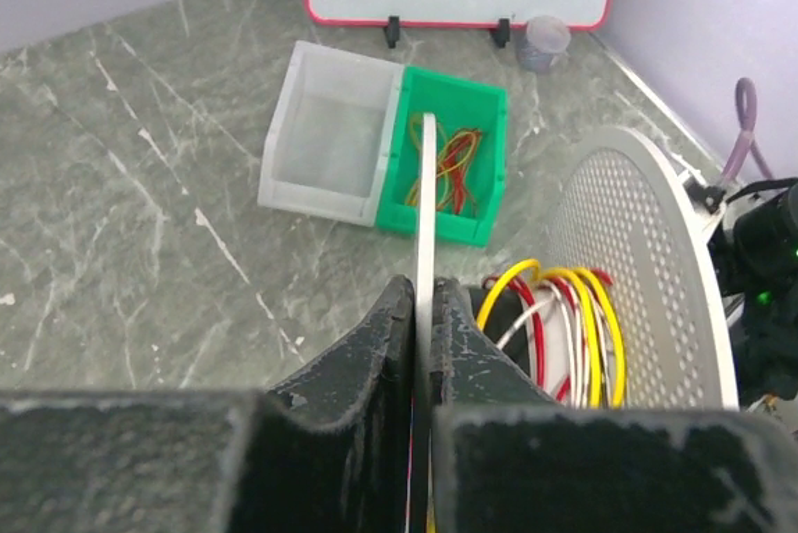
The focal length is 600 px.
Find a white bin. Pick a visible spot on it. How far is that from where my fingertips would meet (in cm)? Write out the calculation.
Where the fingertips would meet: pixel (428, 286), depth ≈ 14.9 cm
White bin: pixel (330, 135), depth ≈ 69.8 cm
Ahead = object depth - fingertip depth = 69.8 - 14.9 = 54.9 cm
Right of the fingertips ≈ -13.7 cm
Down from the fingertips ≈ -11.0 cm
Total distance = √(ahead² + right² + down²) = √(54.9² + (-13.7)² + (-11.0)²) = 57.6 cm
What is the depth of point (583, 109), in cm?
81.9
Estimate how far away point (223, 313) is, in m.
0.57
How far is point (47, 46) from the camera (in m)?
0.66
